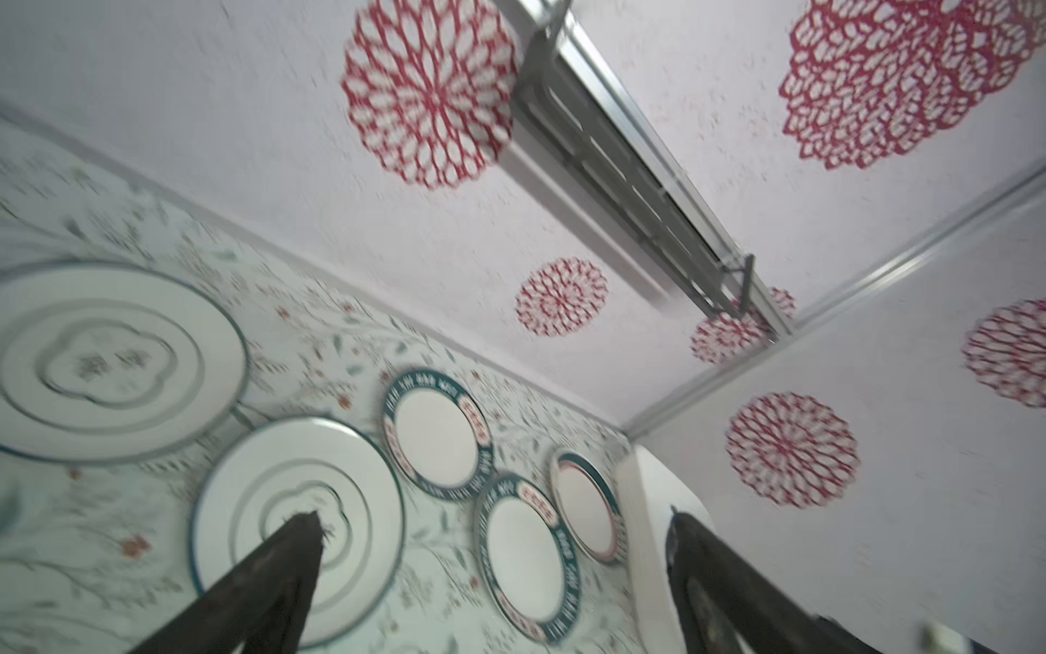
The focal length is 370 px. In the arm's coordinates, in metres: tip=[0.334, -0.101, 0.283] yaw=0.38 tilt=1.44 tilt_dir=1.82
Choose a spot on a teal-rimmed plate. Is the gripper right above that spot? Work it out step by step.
Teal-rimmed plate: at (437, 432)
Where the gripper would land: below the picture
Gap right in the picture ~ 0.147 m
Gap up in the picture ~ 0.257 m
Picture right, in the arm's axes = (cos(yaw), sin(yaw)) = (cos(0.38), sin(0.38)) = (0.929, 0.371)
Picture up, in the arm's axes = (-sin(yaw), cos(yaw)) = (-0.371, 0.929)
Move = gap right * picture right + gap up * picture up = 0.147 * (0.929, 0.371) + 0.257 * (-0.371, 0.929) = (0.041, 0.293) m
Target = tip + move = (0.334, -0.101) + (0.041, 0.293) = (0.375, 0.192) m
Distance to move = sqrt(0.041**2 + 0.293**2) = 0.296 m
Lined up (within 0.02 m)? 0.296 >= 0.02, so no
